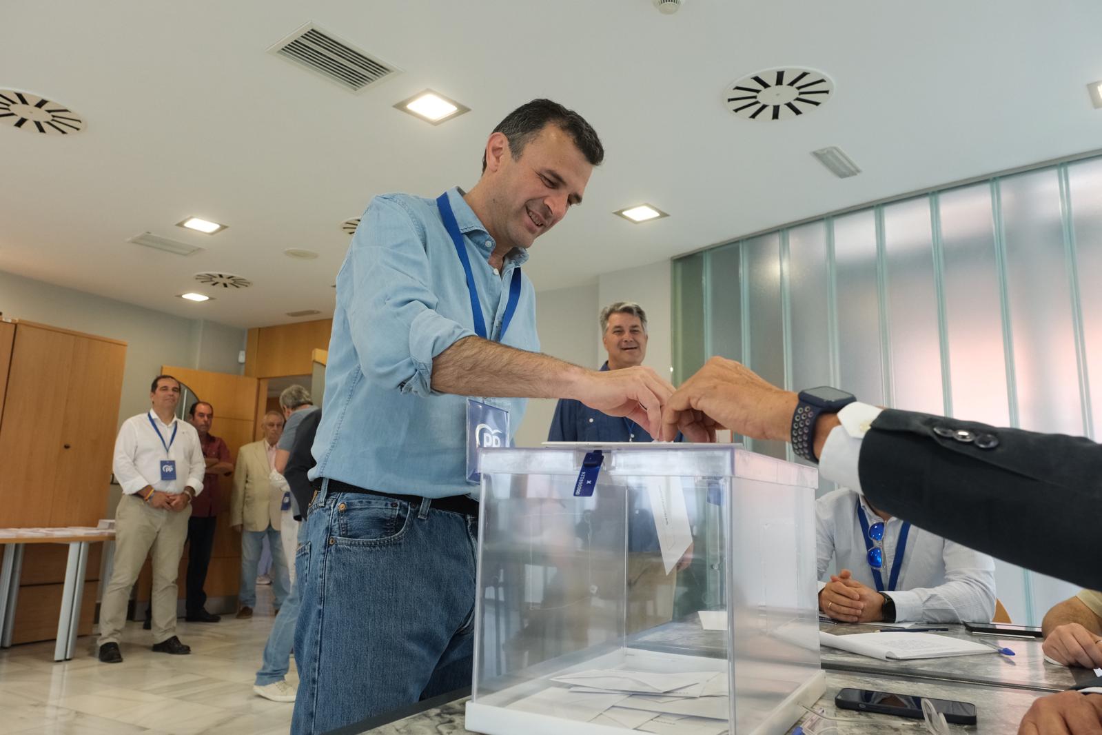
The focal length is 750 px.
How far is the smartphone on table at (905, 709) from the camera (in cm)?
79.1
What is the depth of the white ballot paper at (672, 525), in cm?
74.4
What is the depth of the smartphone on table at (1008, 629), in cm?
164.3
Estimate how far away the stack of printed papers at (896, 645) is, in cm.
126.9
